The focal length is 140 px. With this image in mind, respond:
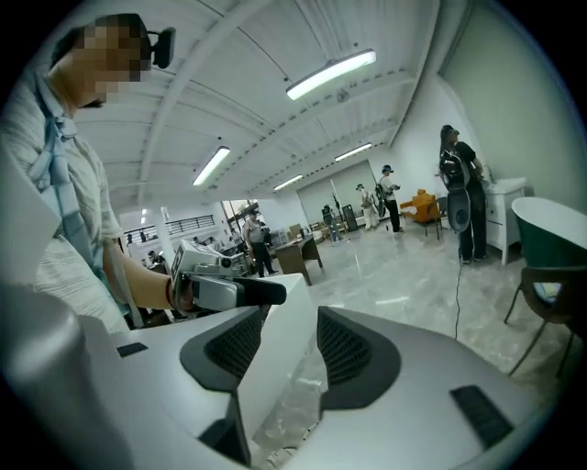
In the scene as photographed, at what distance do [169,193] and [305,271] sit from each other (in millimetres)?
3676

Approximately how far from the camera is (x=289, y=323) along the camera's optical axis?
977mm

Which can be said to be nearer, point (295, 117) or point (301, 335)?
point (301, 335)

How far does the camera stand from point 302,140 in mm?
2908

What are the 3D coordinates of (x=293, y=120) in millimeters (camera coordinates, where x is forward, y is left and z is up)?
(2066, -63, 2160)

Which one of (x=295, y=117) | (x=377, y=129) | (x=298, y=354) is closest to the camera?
(x=298, y=354)

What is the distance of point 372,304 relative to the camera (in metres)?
1.28

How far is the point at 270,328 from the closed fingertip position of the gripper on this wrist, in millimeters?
885

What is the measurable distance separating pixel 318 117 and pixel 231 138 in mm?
1718

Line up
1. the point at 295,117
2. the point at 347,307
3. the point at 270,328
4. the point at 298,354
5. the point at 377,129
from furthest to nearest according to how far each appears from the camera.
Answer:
the point at 377,129, the point at 295,117, the point at 347,307, the point at 298,354, the point at 270,328

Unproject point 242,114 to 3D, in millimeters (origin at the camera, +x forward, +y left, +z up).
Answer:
(1600, 722, 1883)

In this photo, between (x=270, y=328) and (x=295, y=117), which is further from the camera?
(x=295, y=117)

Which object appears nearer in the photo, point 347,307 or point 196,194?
point 347,307

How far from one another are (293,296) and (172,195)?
150.06 inches

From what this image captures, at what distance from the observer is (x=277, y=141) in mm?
2371

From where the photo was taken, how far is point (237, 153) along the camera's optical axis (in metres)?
2.56

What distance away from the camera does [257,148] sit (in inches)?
99.86

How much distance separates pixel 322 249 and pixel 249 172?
10.332ft

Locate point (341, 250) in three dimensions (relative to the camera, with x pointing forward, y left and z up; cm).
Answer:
(350.6, -134.6, -29.1)

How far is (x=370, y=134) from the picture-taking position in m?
2.90

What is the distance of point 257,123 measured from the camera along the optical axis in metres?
1.92

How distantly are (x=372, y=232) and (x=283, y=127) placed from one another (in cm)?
370.9

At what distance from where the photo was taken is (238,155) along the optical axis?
8.735 feet

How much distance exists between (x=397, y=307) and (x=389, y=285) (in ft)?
1.32

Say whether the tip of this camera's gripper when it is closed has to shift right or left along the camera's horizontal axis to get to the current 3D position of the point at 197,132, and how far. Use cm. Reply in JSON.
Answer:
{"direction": "left", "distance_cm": 140.3}

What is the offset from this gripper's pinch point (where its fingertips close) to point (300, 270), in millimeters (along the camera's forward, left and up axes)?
(2156, -171, -467)

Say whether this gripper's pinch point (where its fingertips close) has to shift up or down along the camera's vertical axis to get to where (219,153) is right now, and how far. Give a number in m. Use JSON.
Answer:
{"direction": "up", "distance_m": 1.429}
